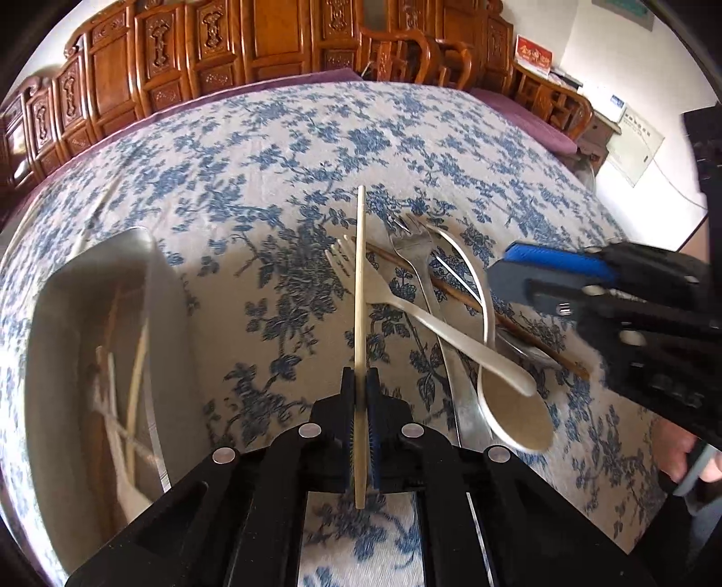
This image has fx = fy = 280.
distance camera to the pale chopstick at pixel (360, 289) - 14.7 cm
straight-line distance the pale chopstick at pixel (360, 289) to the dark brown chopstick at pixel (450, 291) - 6.9 cm
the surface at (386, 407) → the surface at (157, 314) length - 11.1 cm
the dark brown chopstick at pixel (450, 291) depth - 18.0 cm
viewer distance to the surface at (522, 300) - 10.5 cm
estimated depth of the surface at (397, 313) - 16.9 cm
